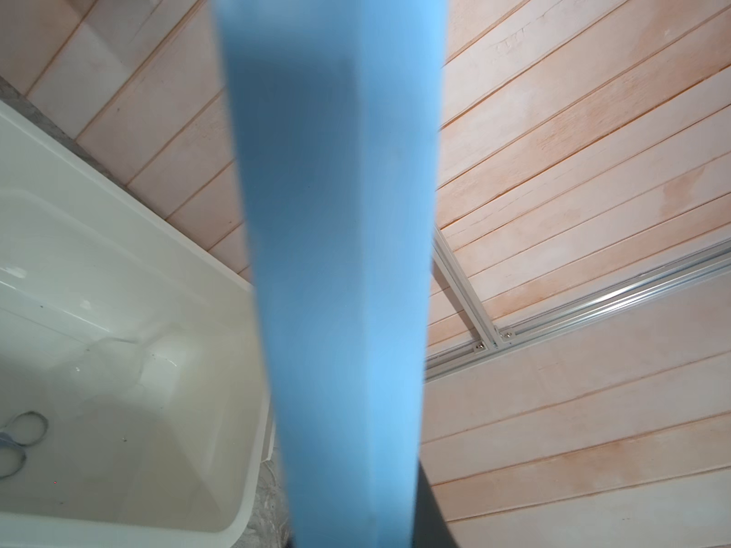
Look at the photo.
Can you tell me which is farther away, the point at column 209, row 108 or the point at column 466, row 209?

point at column 466, row 209

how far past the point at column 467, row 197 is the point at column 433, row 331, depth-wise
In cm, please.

17.3

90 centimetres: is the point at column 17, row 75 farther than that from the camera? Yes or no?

no

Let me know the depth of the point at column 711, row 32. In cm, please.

36.9

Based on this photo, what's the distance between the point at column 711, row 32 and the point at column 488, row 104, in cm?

26.8

